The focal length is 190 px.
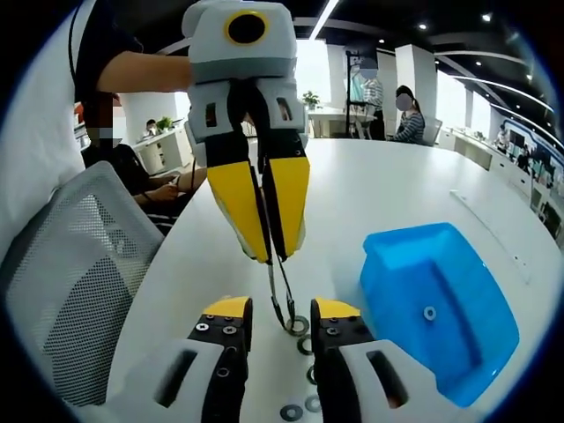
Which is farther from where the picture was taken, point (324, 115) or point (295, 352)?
point (324, 115)

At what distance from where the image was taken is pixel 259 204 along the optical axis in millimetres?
83

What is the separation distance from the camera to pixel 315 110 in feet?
8.027

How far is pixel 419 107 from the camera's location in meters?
1.307

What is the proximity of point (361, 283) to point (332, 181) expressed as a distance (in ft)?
0.763

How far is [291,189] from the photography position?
86 millimetres

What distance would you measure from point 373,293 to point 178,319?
7.04 inches

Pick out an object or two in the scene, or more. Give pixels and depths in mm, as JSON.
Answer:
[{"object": "washer", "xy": [299, 325], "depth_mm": 136}]

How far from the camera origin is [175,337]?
0.121 metres

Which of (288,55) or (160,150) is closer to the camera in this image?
(288,55)

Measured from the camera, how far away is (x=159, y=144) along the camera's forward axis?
275.5 centimetres

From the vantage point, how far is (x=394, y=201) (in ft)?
0.919

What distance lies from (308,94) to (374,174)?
9.930 feet

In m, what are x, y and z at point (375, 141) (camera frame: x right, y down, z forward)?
(0.377, -0.299, 0.648)

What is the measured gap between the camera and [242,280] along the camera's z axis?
0.179 m

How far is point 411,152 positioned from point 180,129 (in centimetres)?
345.1

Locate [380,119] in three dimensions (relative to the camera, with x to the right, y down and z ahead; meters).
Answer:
(1.249, -1.231, 1.931)

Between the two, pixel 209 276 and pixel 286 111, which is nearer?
pixel 286 111
